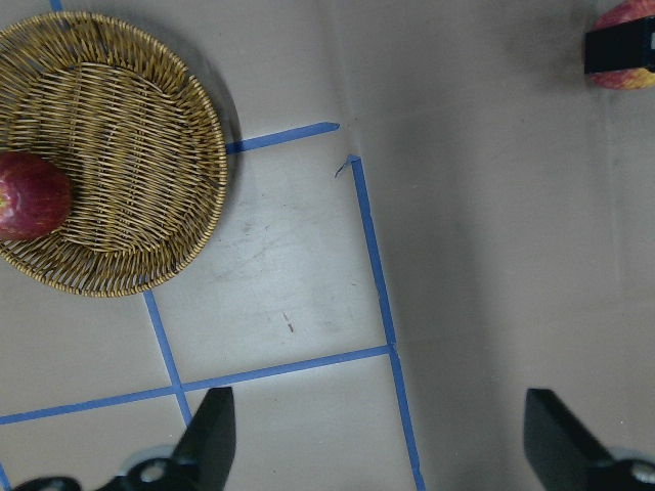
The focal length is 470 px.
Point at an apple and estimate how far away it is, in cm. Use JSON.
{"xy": [35, 189], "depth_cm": 39.8}
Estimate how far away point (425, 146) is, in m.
0.449
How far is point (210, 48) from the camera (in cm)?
43.1
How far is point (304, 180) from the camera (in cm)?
45.7
